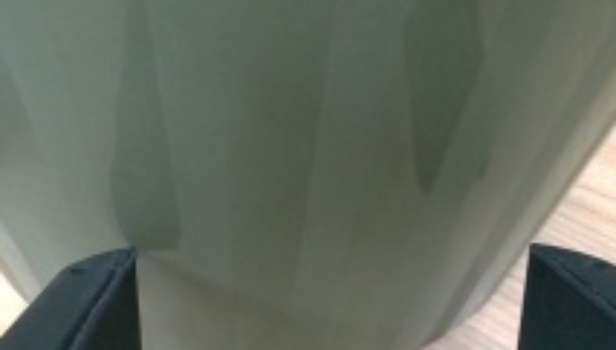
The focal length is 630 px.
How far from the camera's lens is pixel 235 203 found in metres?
0.094

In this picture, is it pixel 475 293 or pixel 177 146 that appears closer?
pixel 177 146

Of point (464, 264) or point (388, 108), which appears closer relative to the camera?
point (388, 108)

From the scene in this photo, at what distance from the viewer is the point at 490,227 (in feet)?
0.367

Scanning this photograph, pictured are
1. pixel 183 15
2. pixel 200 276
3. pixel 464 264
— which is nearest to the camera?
pixel 183 15

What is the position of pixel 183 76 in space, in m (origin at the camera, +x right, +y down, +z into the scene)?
(-0.015, -0.012, 0.078)

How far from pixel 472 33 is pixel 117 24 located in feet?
0.137

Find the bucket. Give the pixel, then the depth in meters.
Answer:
[273,111], 0.082 meters

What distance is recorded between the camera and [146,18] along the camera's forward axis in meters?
0.073

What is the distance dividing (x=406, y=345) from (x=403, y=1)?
3.40 inches

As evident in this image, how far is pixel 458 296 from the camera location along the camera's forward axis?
13.1 cm

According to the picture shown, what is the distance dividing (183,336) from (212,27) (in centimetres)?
6.8

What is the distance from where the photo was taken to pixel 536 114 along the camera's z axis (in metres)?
0.092

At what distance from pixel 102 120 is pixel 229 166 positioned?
18 mm

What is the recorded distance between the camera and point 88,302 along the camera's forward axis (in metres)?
0.073

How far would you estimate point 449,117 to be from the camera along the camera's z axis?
8.7 centimetres

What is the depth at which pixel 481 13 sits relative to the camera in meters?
0.075

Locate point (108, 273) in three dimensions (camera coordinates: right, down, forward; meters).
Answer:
(-0.026, 0.013, 0.080)
